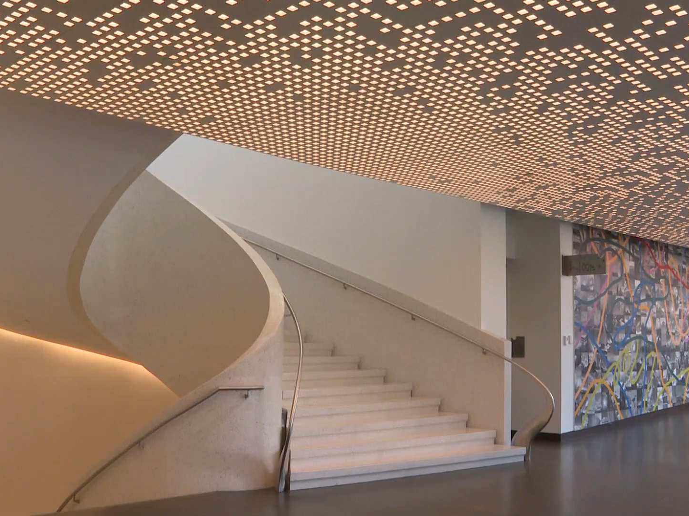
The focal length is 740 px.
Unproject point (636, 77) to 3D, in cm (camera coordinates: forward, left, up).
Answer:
(434, -170, 105)

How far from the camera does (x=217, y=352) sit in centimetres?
854

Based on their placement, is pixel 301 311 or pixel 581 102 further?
pixel 301 311

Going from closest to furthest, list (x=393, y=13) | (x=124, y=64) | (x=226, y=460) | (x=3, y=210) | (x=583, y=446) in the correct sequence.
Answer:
(x=393, y=13)
(x=124, y=64)
(x=226, y=460)
(x=3, y=210)
(x=583, y=446)

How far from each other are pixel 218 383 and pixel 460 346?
11.7ft

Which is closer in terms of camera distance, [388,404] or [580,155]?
[580,155]

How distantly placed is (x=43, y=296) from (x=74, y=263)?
1400 mm

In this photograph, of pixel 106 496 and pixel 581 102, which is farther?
pixel 106 496

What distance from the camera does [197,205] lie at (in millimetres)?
8884

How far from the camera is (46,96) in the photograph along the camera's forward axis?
15.9 feet

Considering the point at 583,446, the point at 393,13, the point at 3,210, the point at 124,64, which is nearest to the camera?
the point at 393,13

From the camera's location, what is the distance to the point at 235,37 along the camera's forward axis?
12.6 ft

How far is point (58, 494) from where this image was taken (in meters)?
12.2

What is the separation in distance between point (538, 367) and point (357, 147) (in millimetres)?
5126

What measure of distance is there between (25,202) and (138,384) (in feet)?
17.5

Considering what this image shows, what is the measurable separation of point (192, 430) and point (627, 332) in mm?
8097

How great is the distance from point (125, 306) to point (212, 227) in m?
1.60

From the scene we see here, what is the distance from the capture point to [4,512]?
12.3m

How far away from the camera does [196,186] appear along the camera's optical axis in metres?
12.6

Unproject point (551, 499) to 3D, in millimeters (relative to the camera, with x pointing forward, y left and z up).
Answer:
(6050, -1685, -1971)

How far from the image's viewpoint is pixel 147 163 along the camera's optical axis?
625 cm

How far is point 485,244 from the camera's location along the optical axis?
886 cm

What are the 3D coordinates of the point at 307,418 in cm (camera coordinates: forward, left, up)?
(720, 36, -157)
